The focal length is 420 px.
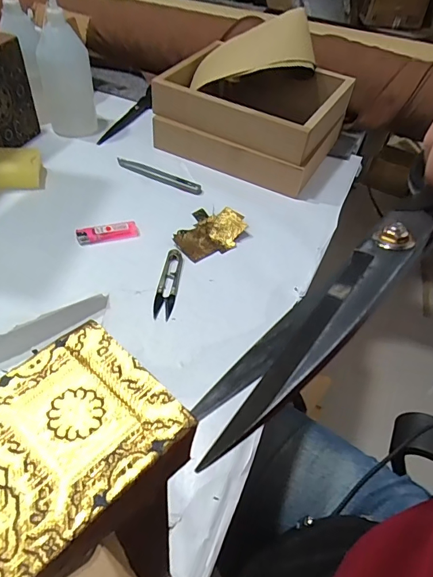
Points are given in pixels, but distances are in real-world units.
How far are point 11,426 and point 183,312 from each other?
34.9cm

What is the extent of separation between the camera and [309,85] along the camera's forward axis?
66.8 cm

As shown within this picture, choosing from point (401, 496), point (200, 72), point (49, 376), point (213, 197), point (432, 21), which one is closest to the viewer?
point (49, 376)

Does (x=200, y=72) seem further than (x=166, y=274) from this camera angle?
Yes

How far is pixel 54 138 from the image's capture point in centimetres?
66.4

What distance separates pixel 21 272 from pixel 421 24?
1.811 metres

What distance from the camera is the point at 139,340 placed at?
1.427ft

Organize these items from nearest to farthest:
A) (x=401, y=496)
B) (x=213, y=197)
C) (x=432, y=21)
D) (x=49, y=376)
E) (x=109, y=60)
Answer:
(x=49, y=376) → (x=401, y=496) → (x=213, y=197) → (x=109, y=60) → (x=432, y=21)

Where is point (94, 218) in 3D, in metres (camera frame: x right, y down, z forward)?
(-0.164, -0.094, 0.554)

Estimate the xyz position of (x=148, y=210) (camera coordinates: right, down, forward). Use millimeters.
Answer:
(-93, -106, 567)

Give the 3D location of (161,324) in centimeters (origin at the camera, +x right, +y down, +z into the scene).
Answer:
(-6.0, 3.9, 45.1)

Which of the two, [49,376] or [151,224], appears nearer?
[49,376]

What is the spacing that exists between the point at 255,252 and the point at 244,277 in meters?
0.045

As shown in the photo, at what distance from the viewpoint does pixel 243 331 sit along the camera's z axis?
44.9cm

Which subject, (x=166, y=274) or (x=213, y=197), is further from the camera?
(x=213, y=197)

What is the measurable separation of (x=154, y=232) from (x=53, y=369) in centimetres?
43.5

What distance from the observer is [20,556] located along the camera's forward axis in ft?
0.307

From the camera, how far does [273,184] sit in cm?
63.6

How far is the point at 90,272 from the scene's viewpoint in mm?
490

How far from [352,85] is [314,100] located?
77mm

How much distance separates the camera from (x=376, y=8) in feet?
5.465

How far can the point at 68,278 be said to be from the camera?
481 mm

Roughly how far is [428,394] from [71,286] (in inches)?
46.58
